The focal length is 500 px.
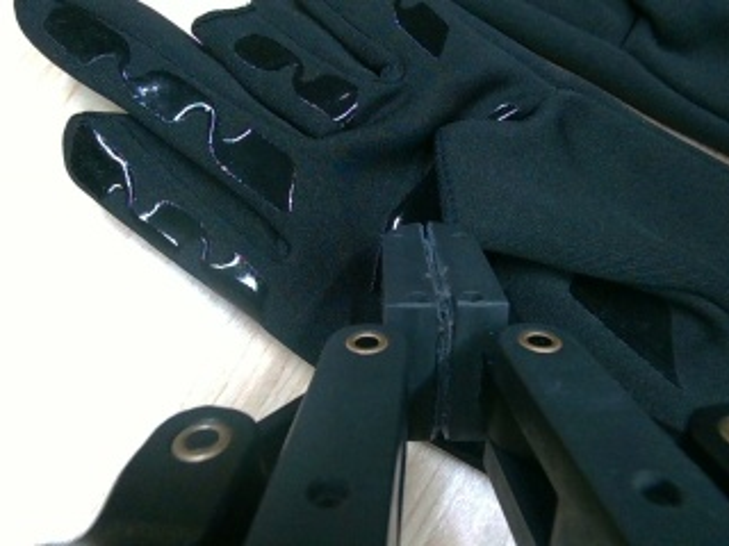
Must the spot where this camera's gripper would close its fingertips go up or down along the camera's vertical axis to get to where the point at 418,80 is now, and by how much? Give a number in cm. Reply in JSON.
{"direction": "up", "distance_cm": 5.2}

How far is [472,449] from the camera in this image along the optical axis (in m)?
0.094

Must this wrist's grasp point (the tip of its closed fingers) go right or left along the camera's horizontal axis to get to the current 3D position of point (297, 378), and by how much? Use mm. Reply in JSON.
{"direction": "left", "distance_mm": 29}

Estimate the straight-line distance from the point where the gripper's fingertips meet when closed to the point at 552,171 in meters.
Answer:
0.046

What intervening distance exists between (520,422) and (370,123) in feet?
0.263

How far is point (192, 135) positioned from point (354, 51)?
0.168ft

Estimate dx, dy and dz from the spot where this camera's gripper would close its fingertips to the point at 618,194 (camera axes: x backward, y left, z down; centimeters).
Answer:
(-1.9, -5.3, -2.3)

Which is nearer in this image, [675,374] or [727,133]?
[675,374]

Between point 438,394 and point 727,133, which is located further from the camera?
point 727,133

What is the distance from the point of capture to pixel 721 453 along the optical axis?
54mm

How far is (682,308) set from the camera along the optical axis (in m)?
0.118

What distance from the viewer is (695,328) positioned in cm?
11.8

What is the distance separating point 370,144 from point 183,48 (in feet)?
0.161

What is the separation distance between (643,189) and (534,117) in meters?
0.036

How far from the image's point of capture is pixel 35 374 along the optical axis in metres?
0.107

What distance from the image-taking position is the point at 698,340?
118mm

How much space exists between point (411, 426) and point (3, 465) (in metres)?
0.081

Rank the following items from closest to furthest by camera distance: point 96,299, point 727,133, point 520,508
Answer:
point 520,508
point 96,299
point 727,133

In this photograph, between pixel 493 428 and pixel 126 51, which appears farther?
pixel 126 51

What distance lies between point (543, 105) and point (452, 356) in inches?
3.42

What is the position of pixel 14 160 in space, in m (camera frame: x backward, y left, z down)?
(-0.122, 0.083, -0.027)

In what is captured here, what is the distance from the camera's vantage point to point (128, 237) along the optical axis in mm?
103

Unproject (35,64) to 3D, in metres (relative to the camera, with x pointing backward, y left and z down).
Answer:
(-0.120, 0.078, -0.049)

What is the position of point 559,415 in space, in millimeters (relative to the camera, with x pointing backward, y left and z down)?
(-59, -24, 17)

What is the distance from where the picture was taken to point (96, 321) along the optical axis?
0.366 feet

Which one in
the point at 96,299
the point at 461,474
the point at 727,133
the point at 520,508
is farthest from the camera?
the point at 727,133

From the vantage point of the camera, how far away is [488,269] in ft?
0.302
